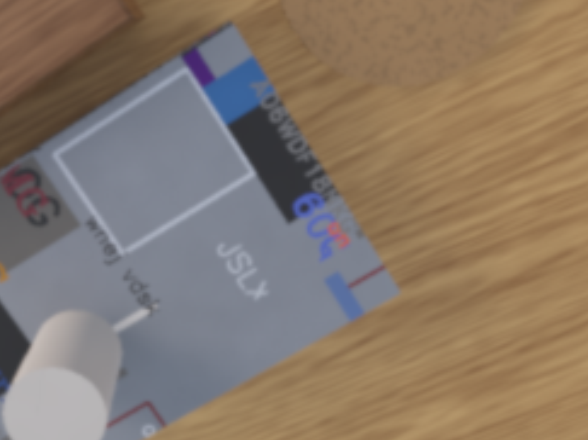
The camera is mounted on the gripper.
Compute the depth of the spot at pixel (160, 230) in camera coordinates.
The camera is 10.6 inches from the spot at pixel (160, 230).
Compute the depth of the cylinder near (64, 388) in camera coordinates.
The camera is 9.1 inches from the cylinder near (64, 388).
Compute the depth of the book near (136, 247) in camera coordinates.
The camera is 10.6 inches from the book near (136, 247).
